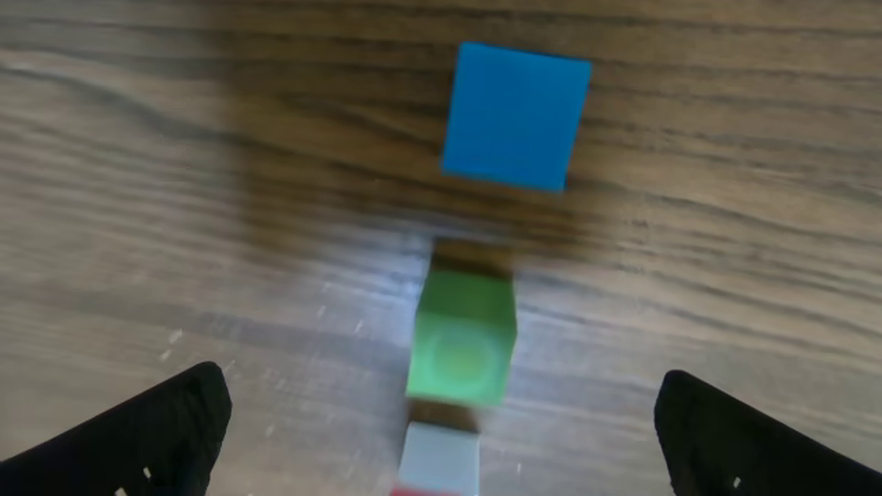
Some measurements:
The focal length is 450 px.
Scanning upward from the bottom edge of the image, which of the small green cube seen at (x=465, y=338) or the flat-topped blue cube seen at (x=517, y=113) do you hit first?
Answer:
The small green cube
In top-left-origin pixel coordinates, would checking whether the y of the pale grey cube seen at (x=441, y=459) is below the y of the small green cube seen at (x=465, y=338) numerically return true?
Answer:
No
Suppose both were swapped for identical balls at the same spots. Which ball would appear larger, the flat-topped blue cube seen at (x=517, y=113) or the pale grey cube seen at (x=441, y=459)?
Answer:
The flat-topped blue cube
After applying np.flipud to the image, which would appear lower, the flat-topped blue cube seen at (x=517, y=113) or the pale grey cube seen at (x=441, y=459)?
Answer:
The flat-topped blue cube
